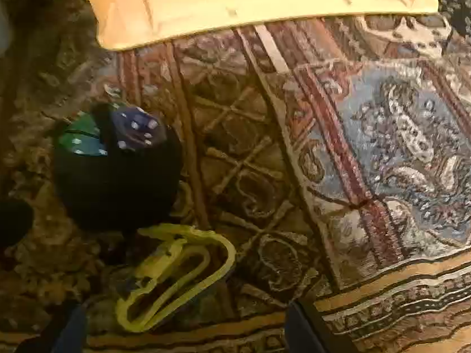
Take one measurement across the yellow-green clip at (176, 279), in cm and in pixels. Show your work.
Real size: about 4.4 cm
Opposite edges: (164, 320), (192, 227)
Size in the image = sqrt((192 - 164)^2 + (320 - 227)^2) = 97 px
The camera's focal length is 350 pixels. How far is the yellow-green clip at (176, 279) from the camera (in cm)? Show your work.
Distance from the camera = focal length * real size / size in the image = 350 * 4.4 / 97 = 15.9 cm
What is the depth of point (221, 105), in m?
0.206
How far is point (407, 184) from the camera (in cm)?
16.4
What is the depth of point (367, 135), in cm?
18.1
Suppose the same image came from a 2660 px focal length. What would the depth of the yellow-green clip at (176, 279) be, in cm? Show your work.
Distance from the camera = focal length * real size / size in the image = 2660 * 4.4 / 97 = 120.7 cm
